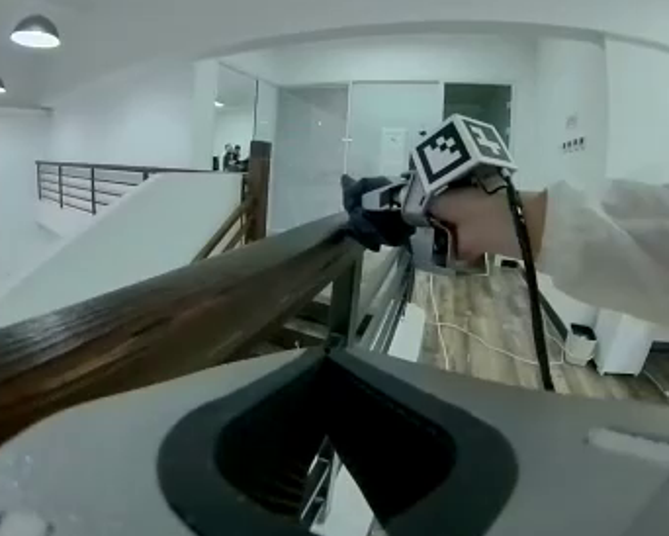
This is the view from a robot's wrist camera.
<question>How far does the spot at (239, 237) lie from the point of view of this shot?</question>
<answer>approximately 2.41 m</answer>
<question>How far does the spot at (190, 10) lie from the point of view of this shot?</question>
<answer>approximately 2.00 m</answer>
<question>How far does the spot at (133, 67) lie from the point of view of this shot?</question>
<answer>approximately 2.62 m</answer>
